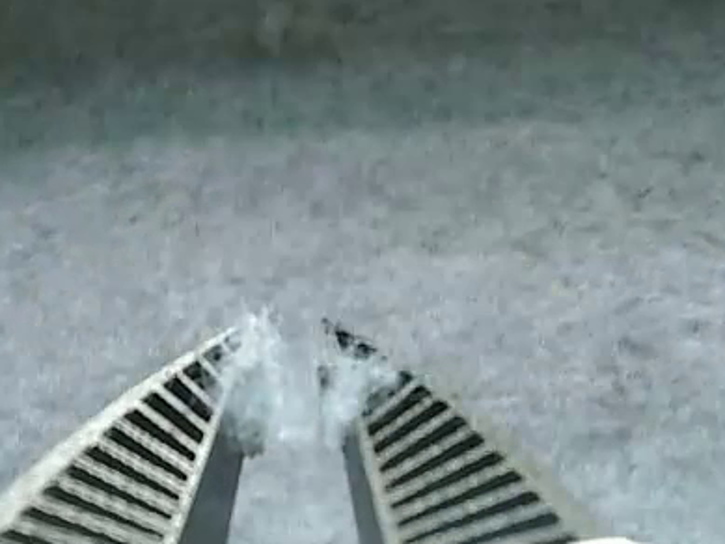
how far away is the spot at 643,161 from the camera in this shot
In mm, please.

352

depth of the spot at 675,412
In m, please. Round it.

0.28

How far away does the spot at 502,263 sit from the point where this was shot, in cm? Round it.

32

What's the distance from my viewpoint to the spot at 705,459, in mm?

266

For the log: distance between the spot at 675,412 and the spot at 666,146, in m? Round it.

0.13

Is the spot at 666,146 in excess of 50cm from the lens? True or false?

false

